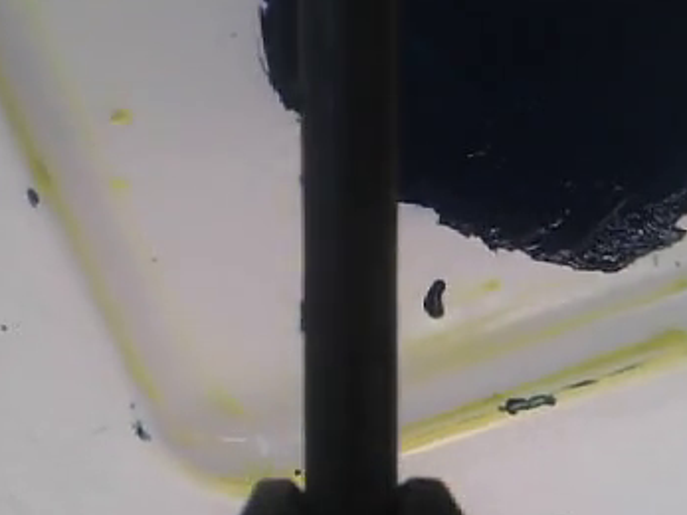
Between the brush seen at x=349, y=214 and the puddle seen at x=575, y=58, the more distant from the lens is the puddle.
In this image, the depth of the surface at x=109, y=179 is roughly 0.253 m.
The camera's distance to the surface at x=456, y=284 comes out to 0.241 m.
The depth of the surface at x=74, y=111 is 0.250 m.
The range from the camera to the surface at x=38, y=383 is 0.272 m.
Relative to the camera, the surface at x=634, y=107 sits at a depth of 0.224 m.
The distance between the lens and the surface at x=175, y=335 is 0.258 m.
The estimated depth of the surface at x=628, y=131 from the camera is 0.226 m.
